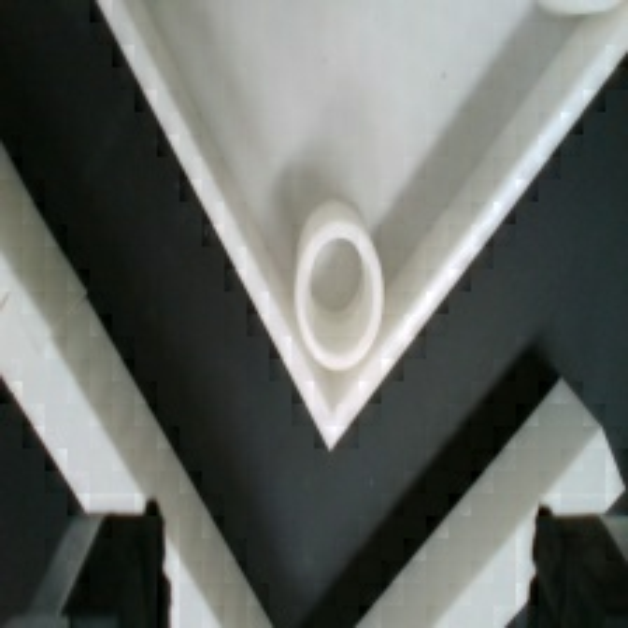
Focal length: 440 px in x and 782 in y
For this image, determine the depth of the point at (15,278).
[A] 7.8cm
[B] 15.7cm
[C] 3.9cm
B
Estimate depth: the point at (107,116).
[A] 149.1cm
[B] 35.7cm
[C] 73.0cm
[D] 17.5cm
D
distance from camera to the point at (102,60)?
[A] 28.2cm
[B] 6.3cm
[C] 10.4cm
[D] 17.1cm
D
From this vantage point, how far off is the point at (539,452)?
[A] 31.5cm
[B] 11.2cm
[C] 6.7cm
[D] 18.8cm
D
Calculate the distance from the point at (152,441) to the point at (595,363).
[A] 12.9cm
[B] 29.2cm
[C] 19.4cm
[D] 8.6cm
C
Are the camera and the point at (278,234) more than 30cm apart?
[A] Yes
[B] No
B
